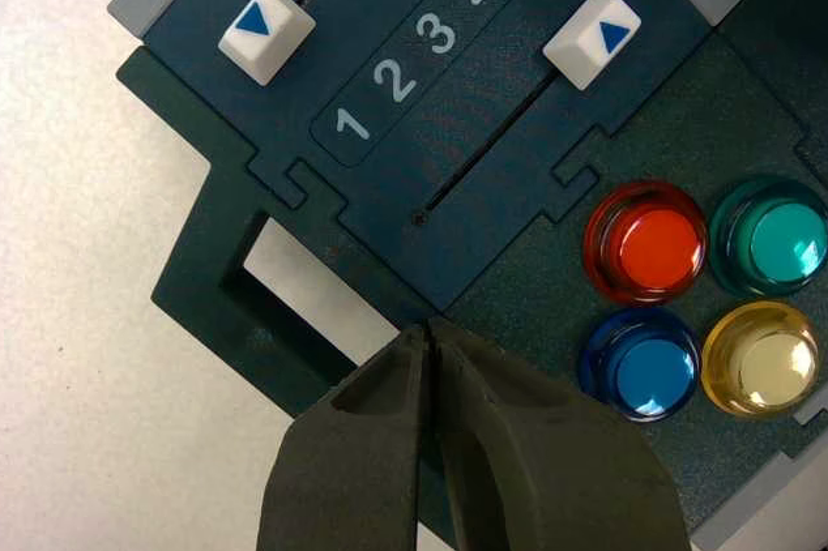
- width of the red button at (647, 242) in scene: 3.0 cm
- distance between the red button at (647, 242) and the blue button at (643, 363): 3.3 cm
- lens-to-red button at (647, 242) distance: 14.2 cm
